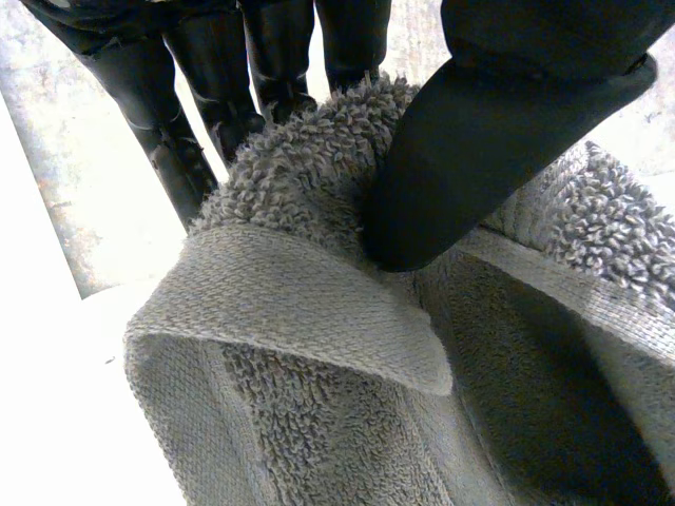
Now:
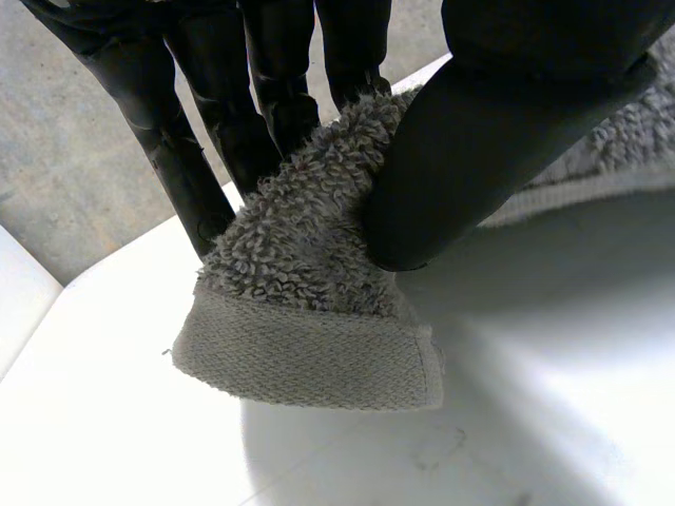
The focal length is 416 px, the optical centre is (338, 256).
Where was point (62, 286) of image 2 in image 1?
[82, 296]
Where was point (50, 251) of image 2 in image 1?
[84, 262]
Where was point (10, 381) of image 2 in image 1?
out of view
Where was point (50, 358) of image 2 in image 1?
[41, 384]
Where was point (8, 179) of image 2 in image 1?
[77, 190]
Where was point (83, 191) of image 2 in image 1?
[136, 220]
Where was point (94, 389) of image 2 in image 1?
[70, 449]
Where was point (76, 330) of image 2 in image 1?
[76, 361]
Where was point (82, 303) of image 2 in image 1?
[92, 329]
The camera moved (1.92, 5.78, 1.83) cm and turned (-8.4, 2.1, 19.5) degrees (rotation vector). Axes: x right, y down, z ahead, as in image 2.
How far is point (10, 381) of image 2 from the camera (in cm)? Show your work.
In image 1: out of view, so can't triangulate
Depth by eye ≈ 37.7 cm
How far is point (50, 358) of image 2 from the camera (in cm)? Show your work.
In image 1: (41, 384)
Lens distortion: small
With the camera's turn undone = (41, 384) rotated by (8.4, -2.1, -19.5) degrees = (82, 414)
Disparity in y = 414 − 358 = 56 px
Pixels from centre = 414 − 256 = 158 px
Depth = (focal length × move down − pixels from centre × move ahead) ÷ disparity = (416 × 5.78 − 158 × 1.83) ÷ 56 = (2404.48 − 289.14) ÷ 56 = 2115.34 ÷ 56 = 37.8 cm
